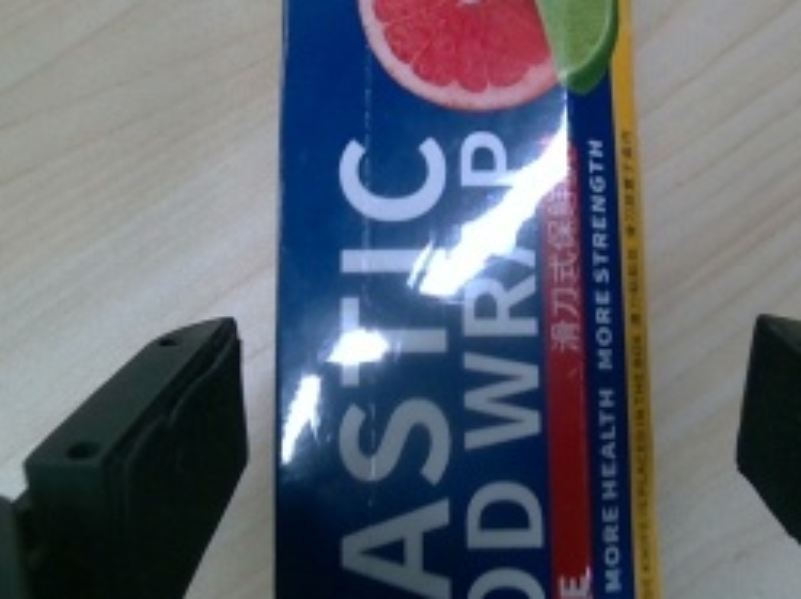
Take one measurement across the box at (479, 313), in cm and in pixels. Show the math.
Physical size ≈ 4.5 cm
Edge pixels: (280, 313), (642, 313)
Apparent size = 642 - 280 = 362 px
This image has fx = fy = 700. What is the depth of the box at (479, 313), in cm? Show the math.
Depth = focal length · physical size / apparent size = 700 · 4.5 / 362 = 8.7 cm
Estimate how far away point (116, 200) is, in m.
0.136
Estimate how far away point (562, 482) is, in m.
0.085
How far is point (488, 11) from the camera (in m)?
0.090
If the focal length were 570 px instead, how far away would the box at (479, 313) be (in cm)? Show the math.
Depth = focal length · physical size / apparent size = 570 · 4.5 / 362 = 7.1 cm
